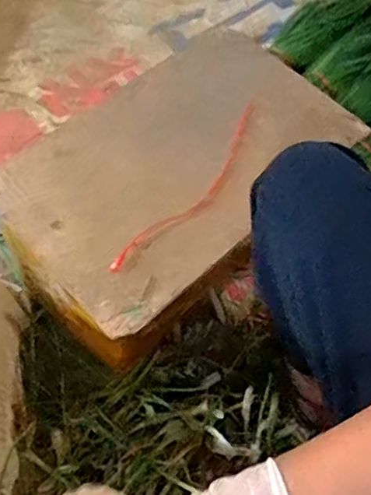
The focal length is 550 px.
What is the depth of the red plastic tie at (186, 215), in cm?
73.4
